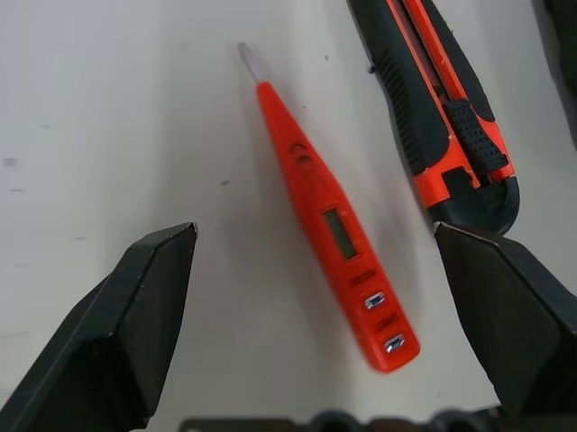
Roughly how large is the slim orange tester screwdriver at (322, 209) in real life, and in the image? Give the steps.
True span ≈ 12.6 cm
Edges: (241, 43), (400, 367)
Span in pixels = √((400 - 241)² + (367 - 43)²) = 361 px
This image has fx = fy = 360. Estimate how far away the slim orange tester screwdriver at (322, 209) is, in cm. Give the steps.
Depth = focal length · true span / span in pixels = 360 · 12.6 / 361 = 12.6 cm
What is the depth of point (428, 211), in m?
0.133
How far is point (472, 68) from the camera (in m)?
0.141
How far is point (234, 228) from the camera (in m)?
0.114
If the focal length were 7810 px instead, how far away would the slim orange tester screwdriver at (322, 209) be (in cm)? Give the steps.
Depth = focal length · true span / span in pixels = 7810 · 12.6 / 361 = 272.6 cm
